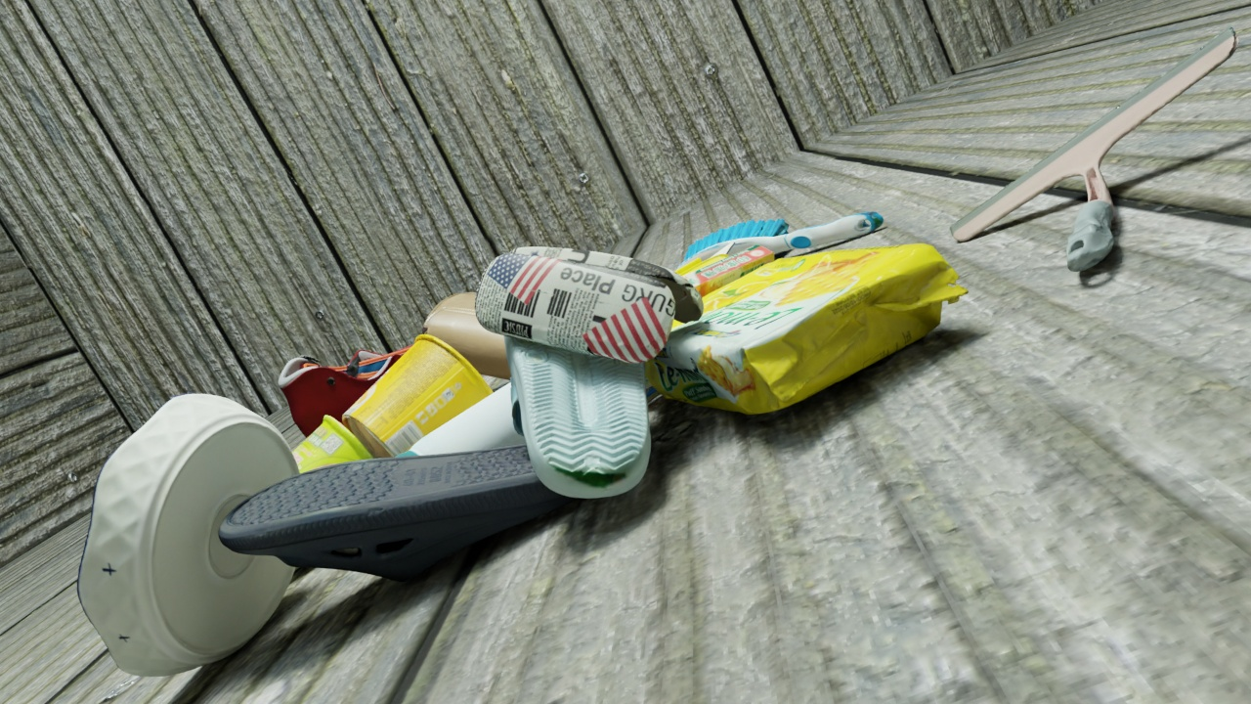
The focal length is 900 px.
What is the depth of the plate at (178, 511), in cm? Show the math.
Edges: (188, 393), (186, 670)
Actual size parallel to the image plane ≈ 20.7 cm
Size in pixels = √((188 - 186)² + (670 - 393)²) = 277 px
Distance = focal length · actual size / size in pixels = 900 · 20.7 / 277 = 67.3 cm
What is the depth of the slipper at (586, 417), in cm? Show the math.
Edges: (575, 352), (575, 498)
Actual size parallel to the image plane ≈ 10.5 cm
Size in pixels = 498 - 352 = 146 px
Distance = focal length · actual size / size in pixels = 900 · 10.5 / 146 = 64.7 cm
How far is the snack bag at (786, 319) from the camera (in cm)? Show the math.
Edges: (662, 394), (941, 255)
Actual size parallel to the image plane ≈ 22.6 cm
Size in pixels = √((941 - 662)² + (394 - 255)²) = 312 px
Distance = focal length · actual size / size in pixels = 900 · 22.6 / 312 = 65.2 cm
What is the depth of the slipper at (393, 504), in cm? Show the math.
Edges: (219, 531), (569, 501)
Actual size parallel to the image plane ≈ 25.1 cm
Size in pixels = √((569 - 219)² + (531 - 501)²) = 351 px
Distance = focal length · actual size / size in pixels = 900 · 25.1 / 351 = 64.4 cm
